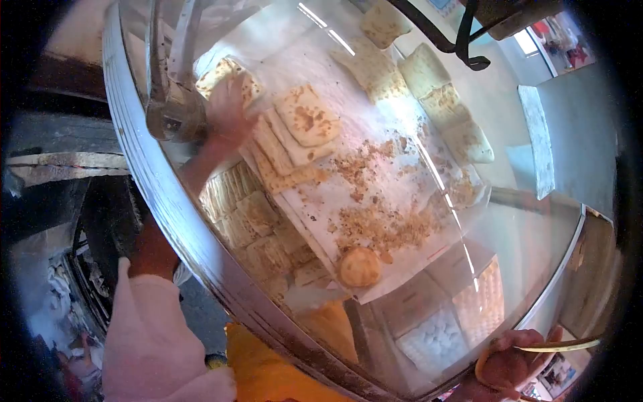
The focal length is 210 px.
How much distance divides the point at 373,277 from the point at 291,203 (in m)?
0.264

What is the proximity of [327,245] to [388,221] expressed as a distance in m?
0.166

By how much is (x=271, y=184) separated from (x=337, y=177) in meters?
0.157

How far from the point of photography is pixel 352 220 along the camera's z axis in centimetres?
50.2

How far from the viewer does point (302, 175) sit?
461mm

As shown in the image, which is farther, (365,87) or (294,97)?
(365,87)

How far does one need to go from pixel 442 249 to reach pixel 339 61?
553 mm

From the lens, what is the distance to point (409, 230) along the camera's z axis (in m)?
0.487

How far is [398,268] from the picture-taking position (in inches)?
18.64

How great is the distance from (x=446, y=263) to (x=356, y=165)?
0.762 m

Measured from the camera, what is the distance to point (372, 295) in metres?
0.458

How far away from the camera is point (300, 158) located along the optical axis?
1.459ft

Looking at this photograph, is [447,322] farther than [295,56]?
Yes

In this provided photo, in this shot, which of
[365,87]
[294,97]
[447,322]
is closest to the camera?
[294,97]

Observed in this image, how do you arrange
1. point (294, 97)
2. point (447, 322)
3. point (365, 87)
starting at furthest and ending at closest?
point (447, 322) > point (365, 87) > point (294, 97)

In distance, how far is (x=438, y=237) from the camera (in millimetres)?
469

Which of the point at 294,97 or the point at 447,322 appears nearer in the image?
the point at 294,97

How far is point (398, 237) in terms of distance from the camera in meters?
0.500

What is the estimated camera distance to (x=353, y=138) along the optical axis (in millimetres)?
478

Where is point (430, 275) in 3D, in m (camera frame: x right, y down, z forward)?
(0.544, 0.341, 0.830)

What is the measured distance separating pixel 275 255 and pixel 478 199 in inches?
28.92

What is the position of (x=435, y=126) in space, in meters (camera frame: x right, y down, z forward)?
(0.316, -0.206, 0.452)

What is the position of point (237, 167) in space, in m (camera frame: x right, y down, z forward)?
(-0.296, -0.138, 0.727)
